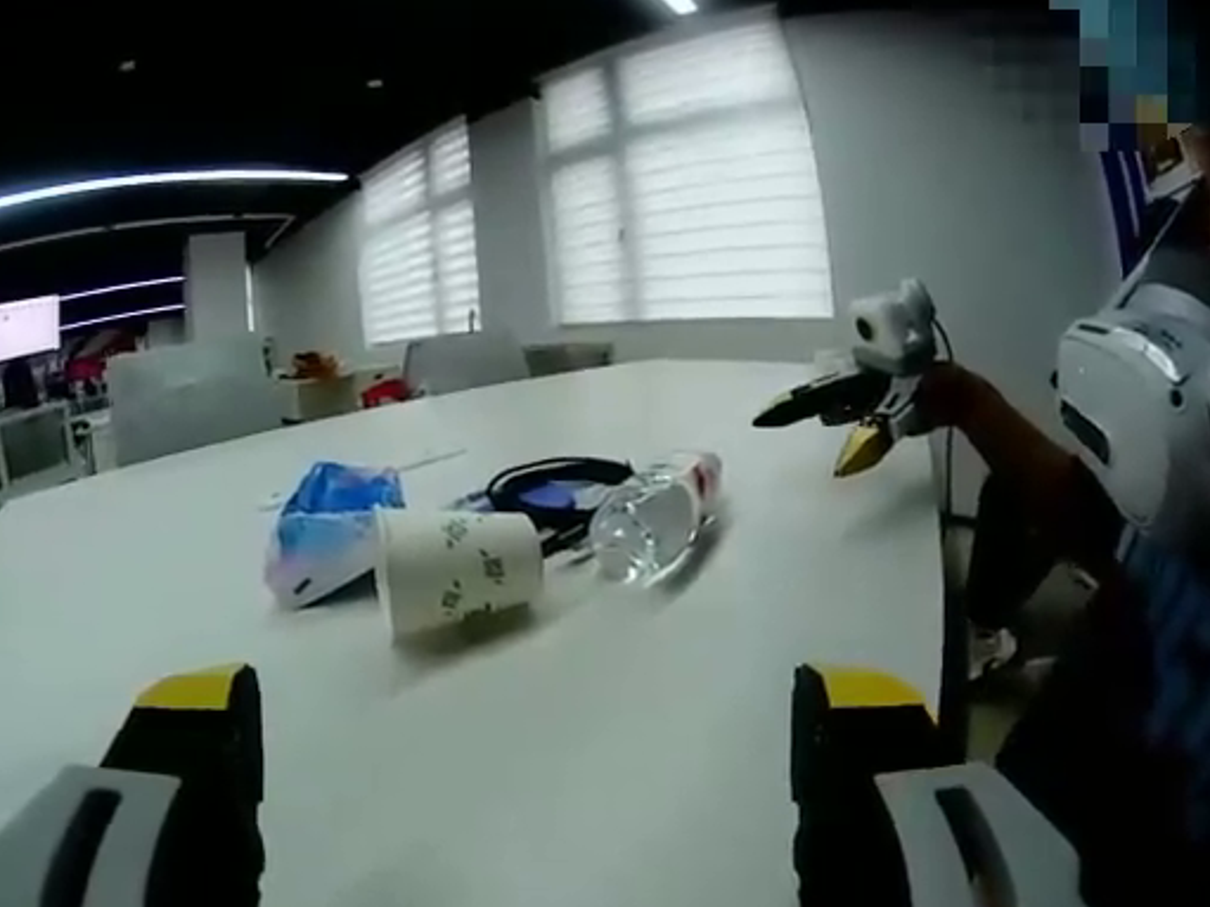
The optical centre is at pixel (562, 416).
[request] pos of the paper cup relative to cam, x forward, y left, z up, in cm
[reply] [24.0, 4.1, -6.4]
